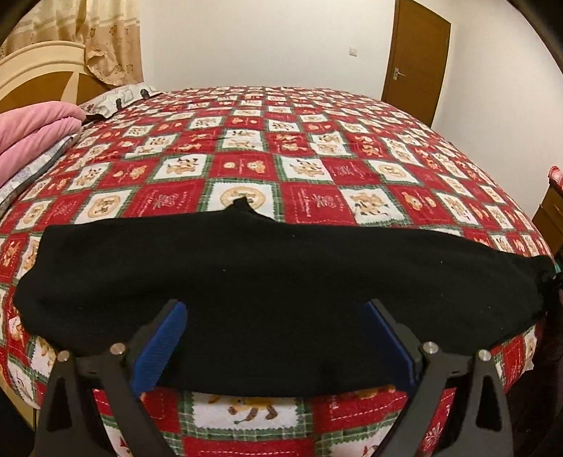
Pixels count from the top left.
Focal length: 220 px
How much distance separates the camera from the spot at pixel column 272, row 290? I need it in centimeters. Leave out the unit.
16.3

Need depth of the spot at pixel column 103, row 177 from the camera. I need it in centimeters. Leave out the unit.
27.2

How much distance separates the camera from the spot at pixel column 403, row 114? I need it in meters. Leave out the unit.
0.876

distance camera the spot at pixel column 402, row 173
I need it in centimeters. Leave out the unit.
35.6

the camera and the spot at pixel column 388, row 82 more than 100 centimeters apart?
Yes.

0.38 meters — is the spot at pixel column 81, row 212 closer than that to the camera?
Yes.

